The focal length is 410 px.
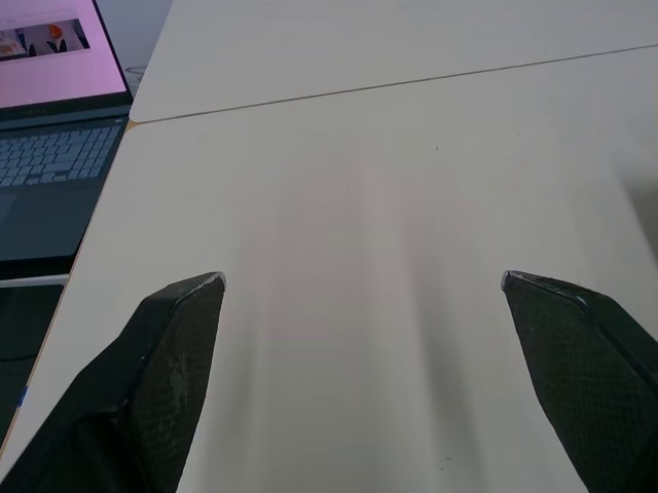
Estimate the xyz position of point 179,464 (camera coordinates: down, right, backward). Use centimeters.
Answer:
(3.8, -2.6, -7.1)

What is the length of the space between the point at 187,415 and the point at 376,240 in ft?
0.464

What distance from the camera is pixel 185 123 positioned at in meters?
0.291

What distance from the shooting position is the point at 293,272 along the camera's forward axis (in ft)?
0.653

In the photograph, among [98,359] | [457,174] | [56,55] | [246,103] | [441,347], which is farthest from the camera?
[56,55]

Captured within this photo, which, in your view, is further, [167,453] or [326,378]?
[326,378]

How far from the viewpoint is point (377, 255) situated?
19.7 cm

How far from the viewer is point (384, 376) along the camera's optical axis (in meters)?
0.164

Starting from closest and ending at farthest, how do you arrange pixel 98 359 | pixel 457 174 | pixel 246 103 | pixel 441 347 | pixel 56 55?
pixel 98 359 → pixel 441 347 → pixel 457 174 → pixel 246 103 → pixel 56 55

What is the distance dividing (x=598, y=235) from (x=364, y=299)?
112 millimetres

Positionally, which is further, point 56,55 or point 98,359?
point 56,55

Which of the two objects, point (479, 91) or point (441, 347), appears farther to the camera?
point (479, 91)

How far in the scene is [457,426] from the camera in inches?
5.87

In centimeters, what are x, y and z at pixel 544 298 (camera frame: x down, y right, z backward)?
(1.0, 4.4, -8.3)

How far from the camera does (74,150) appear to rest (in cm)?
55.3

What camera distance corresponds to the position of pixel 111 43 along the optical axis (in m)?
0.523

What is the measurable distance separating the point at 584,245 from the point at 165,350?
0.608 ft

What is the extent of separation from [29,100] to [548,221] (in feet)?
2.205

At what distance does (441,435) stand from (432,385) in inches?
0.72

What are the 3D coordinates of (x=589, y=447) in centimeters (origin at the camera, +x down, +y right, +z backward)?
(3.4, 4.5, -7.0)

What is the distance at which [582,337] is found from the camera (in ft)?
0.230

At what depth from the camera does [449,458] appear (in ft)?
0.471
